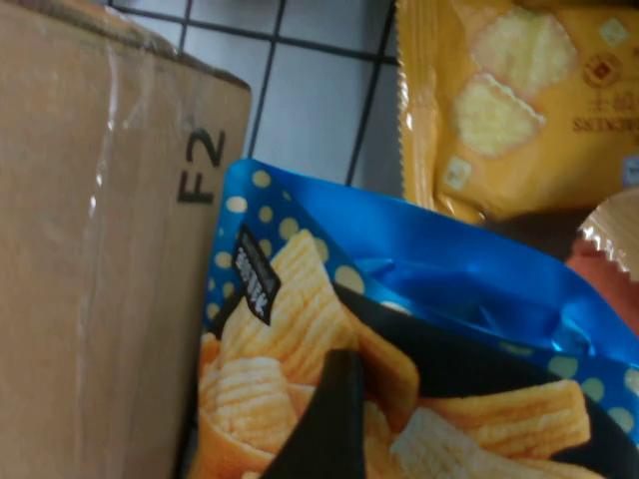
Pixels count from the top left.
<question>Estimate the true distance between the point at x=363, y=26 and the point at x=56, y=423.</question>
<answer>0.156 m</answer>
<question>Give me the range from the camera to the point at x=480, y=16.</question>
<answer>0.159 m</answer>
<question>Guess how far the point at x=363, y=26 is from the lens.</question>
<answer>0.201 m</answer>
<question>What's the distance to the point at x=582, y=48 from the camera position?</question>
<answer>0.146 m</answer>
<question>Quick one: depth of the point at x=183, y=361?</question>
<answer>0.229 m</answer>
<question>Guess how far the point at x=69, y=444 is from the lens.</question>
<answer>0.184 m</answer>
